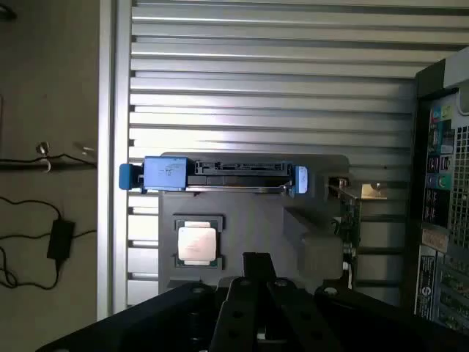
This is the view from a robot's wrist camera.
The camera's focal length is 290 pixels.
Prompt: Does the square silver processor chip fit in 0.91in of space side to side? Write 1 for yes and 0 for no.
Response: 0

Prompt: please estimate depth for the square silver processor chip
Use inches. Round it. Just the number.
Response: 13

